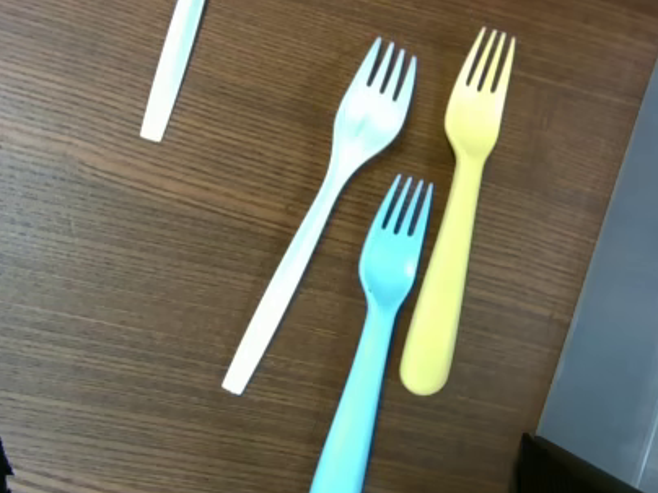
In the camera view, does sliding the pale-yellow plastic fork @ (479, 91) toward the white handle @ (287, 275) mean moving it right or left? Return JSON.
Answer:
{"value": "left"}
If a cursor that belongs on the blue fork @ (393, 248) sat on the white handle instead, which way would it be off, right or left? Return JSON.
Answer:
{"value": "left"}
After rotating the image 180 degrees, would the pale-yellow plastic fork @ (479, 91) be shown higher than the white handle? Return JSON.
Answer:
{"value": "no"}
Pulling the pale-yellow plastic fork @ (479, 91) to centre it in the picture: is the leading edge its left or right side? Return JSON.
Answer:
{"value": "left"}
